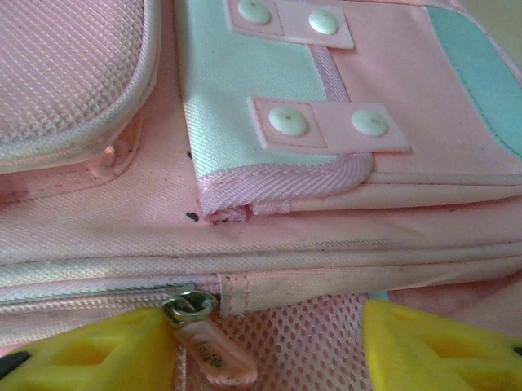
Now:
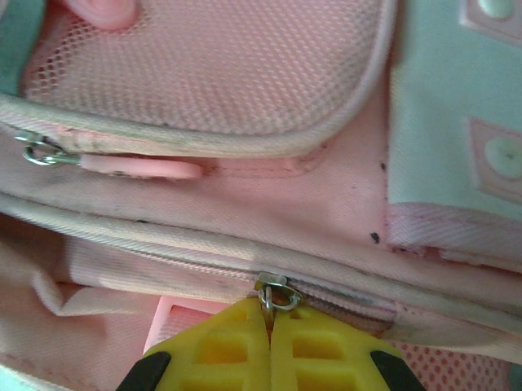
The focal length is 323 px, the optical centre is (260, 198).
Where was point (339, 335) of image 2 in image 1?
on the gripper
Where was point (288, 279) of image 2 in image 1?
moved
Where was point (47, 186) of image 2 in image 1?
out of view
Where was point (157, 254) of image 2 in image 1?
out of view
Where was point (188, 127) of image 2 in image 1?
out of view
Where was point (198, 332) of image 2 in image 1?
on the gripper
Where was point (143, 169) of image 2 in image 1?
out of view
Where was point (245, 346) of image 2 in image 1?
on the gripper
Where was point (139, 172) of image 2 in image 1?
out of view
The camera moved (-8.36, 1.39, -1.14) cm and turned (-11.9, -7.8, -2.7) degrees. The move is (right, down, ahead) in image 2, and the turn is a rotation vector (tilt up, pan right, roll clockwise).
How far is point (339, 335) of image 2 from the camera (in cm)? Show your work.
Match in image 1: it moves with the camera, so can't triangulate
Estimated depth ≈ 6.9 cm
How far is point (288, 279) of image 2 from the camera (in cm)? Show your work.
Match in image 1: it moved, so can't triangulate
Estimated depth ≈ 9.8 cm
